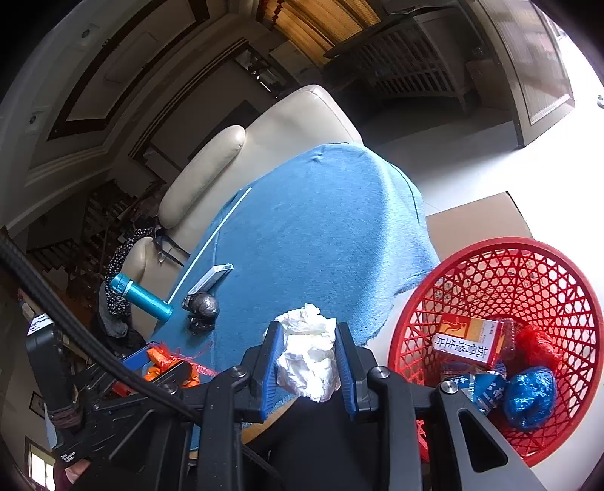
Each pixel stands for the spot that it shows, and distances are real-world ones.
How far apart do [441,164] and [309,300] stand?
4.208 ft

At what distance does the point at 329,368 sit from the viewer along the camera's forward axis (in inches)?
3.99

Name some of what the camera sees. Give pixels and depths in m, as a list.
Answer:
- crumpled white tissue (310, 359): 0.103 m

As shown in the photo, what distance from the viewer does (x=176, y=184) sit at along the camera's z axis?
2.610 ft

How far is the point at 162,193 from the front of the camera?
136.00 inches

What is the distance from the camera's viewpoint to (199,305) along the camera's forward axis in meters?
0.380

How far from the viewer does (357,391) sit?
0.069 meters

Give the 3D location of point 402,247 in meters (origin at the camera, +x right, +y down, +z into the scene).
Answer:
(0.114, -0.022, 0.257)

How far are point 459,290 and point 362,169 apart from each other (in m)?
0.249

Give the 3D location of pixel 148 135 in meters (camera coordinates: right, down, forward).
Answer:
(-3.042, -2.527, 3.169)

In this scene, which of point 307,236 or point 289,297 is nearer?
point 289,297

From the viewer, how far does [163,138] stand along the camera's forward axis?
3.390 m

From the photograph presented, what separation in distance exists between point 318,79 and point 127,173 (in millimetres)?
4204

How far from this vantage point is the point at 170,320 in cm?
61.2

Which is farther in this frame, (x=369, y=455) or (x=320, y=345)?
(x=369, y=455)

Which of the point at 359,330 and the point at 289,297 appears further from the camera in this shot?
the point at 289,297

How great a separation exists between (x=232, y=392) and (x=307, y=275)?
0.764ft

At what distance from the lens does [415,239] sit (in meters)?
0.279
